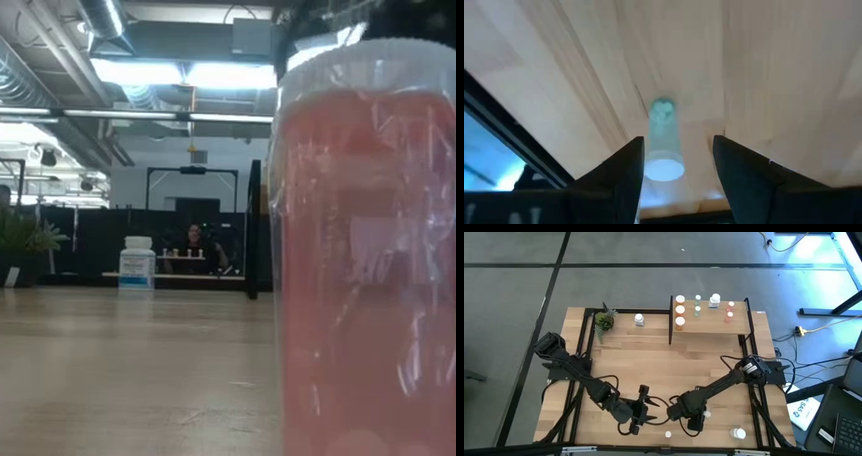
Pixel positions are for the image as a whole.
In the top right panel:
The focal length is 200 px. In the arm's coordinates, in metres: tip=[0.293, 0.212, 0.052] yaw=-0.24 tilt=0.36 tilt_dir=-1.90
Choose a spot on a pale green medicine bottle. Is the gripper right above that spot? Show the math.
Pale green medicine bottle: at (663, 140)
Going straight down, the gripper lands at: (679, 81)
Offset right in the picture: about -0.011 m
Offset up in the picture: about -0.019 m
Picture right, in the arm's axes = (cos(yaw), sin(yaw)) = (cos(-0.24), sin(-0.24)) = (0.971, -0.238)
Picture up, in the arm's axes = (-sin(yaw), cos(yaw)) = (0.238, 0.971)
Move = offset right * picture right + offset up * picture up = -0.011 * (0.971, -0.238) + (-0.019) * (0.238, 0.971) = (-0.015, -0.016) m
New position = tip + move = (0.293, 0.212) + (-0.015, -0.016) = (0.278, 0.196) m
Length of the move = sqrt((-0.015)^2 + (-0.016)^2) = 0.022 m
Lined up (within 0.02 m)? 0.022 >= 0.02, so no
